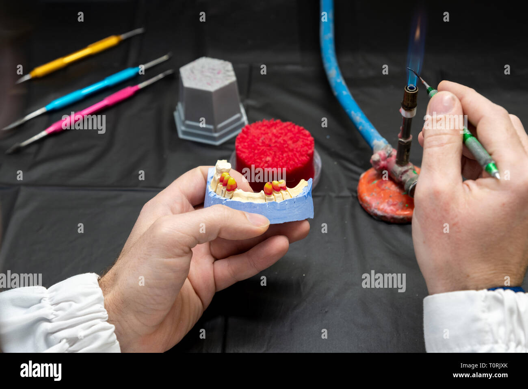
Measure longest side of the pink handled dental tool at (87,110).
A: 6.7 in
B: 3.9 in
Answer: A
Please compare the dental jaw model at (260,201) and the pink handled dental tool at (87,110) and say which is nearer to the camera.
A: the dental jaw model
B: the pink handled dental tool
Answer: A
How long is the dental jaw model at (260,201)?
A: 3.0 in
B: 4.4 in
Answer: A
depth of the yellow handled dental tool at (78,55)
A: 17.0 in
B: 29.6 in
C: 5.6 in
D: 9.7 in
Answer: B
